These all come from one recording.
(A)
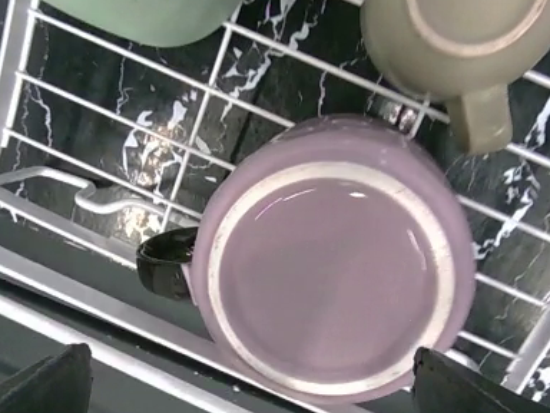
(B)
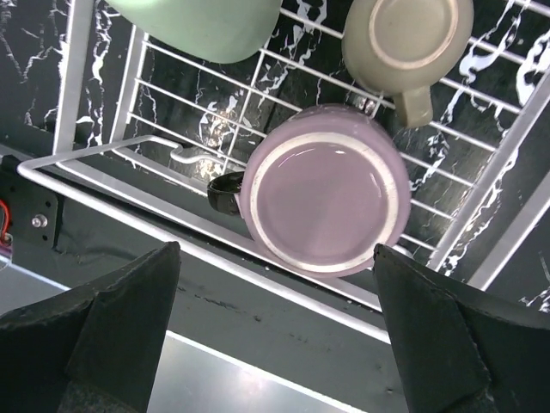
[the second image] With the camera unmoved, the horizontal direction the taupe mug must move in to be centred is left.
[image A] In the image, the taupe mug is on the right.
